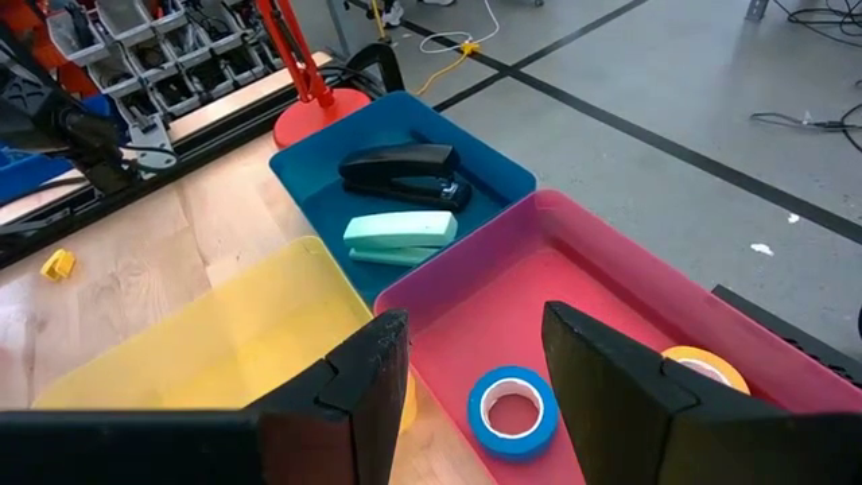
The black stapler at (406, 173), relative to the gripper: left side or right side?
left
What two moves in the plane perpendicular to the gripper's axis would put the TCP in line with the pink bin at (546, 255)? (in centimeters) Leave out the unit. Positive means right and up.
[9.4, -9.4]
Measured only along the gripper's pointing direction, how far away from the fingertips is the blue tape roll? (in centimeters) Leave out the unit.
16.4
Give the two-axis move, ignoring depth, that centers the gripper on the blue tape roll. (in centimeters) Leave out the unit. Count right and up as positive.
[4.4, -14.3]
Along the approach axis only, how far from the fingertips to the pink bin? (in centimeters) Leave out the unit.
28.2
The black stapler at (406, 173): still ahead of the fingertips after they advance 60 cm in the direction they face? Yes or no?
no
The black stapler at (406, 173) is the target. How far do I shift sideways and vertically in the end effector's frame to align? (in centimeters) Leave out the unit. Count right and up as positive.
[-3.9, -3.4]
